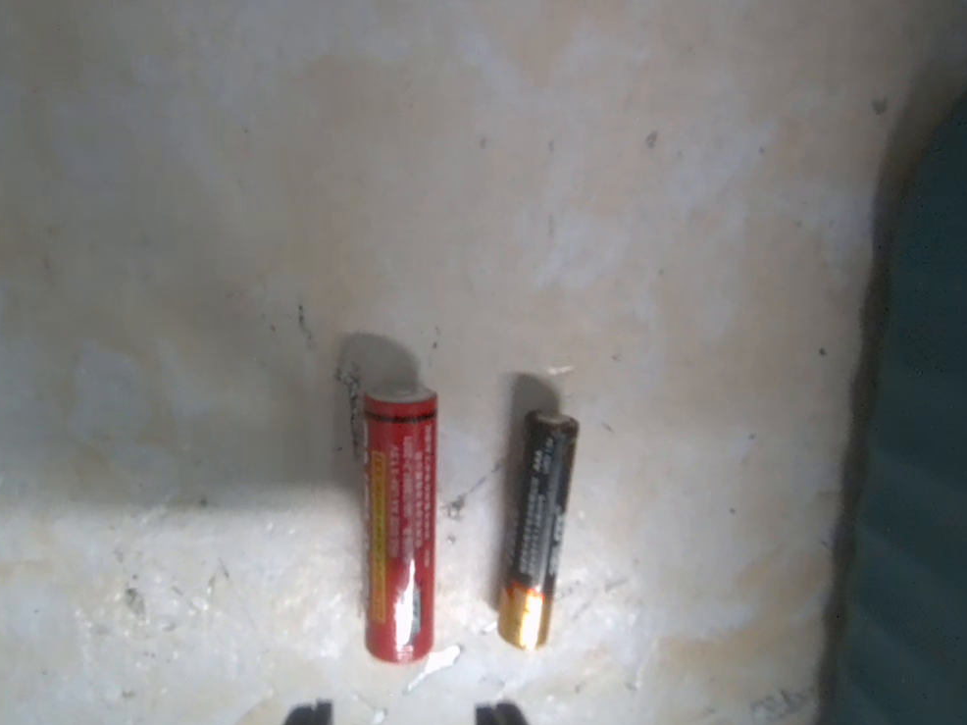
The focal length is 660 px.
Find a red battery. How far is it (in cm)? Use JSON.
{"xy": [401, 412], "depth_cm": 11.3}
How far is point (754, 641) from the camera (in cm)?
14.4
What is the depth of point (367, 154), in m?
0.115
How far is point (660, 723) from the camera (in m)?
0.146
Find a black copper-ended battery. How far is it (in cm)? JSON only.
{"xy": [545, 428], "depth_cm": 12.0}
